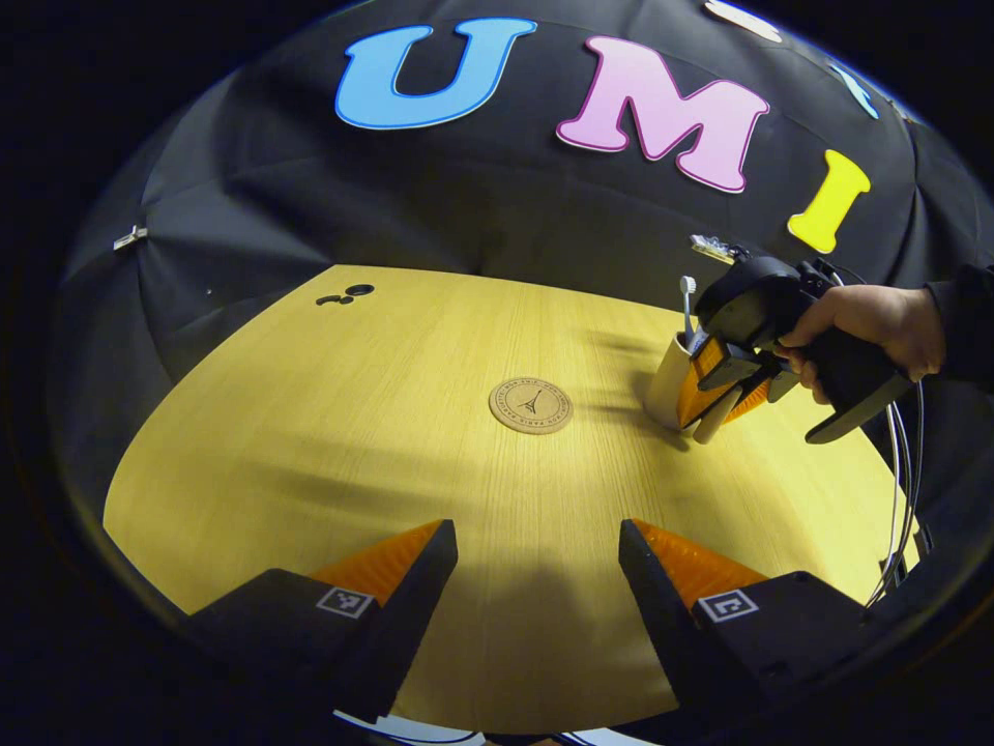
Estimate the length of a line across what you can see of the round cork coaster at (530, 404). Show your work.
True size: about 8.9 cm
Opposite edges: (490, 406), (572, 406)
Size in the image = 572 - 490 = 82 px
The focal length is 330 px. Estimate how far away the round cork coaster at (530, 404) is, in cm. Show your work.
Distance from the camera = focal length * true size / size in the image = 330 * 8.9 / 82 = 35.8 cm
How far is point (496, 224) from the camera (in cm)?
52.9
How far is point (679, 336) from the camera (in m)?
0.360
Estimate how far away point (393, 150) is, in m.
0.376
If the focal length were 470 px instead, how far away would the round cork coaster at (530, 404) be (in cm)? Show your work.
Distance from the camera = focal length * true size / size in the image = 470 * 8.9 / 82 = 51.0 cm
